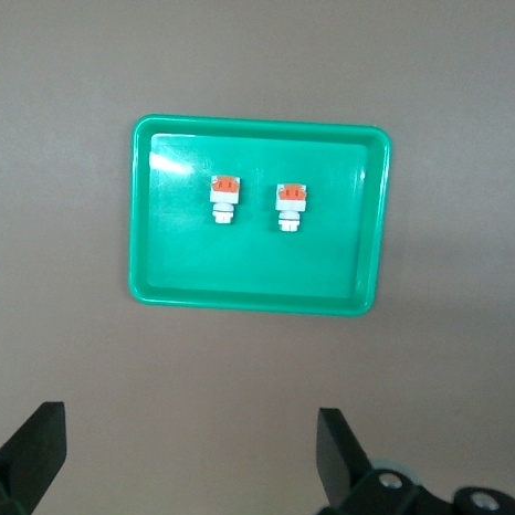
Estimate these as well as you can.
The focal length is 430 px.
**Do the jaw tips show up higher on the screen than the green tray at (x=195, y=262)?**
Nope.

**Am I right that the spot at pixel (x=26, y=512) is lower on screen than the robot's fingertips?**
Yep.

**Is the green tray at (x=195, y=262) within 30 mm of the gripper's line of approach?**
nope

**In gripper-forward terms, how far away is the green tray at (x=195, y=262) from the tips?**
Around 44.7 cm forward.

